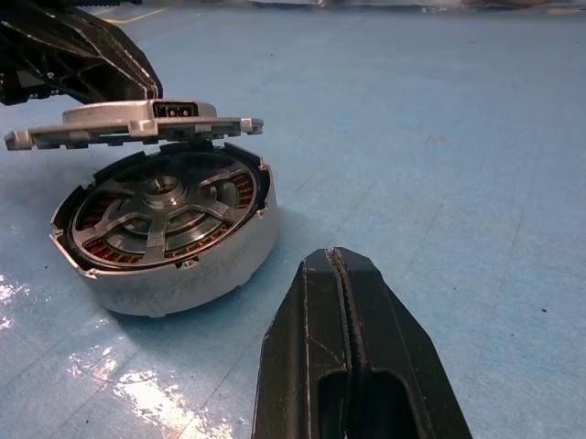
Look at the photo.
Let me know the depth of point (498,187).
19.9 cm
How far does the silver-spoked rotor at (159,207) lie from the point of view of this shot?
15.6 cm
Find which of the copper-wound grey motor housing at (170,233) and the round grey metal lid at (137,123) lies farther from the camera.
The copper-wound grey motor housing
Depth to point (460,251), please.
16.6 cm
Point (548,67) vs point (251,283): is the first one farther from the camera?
Yes
